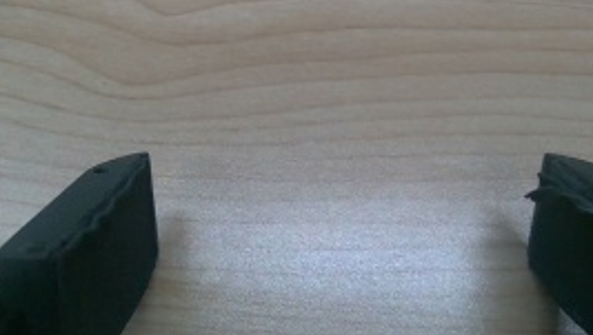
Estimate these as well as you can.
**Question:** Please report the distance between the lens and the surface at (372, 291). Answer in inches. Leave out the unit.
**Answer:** 4.0

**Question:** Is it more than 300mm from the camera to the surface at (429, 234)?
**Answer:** nope

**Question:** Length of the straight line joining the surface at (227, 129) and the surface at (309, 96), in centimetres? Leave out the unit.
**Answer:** 2.2

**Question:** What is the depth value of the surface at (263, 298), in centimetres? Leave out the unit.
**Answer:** 10.1

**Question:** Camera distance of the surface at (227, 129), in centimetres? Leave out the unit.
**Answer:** 11.8

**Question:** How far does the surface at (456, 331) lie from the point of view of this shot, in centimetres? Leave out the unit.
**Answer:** 9.8

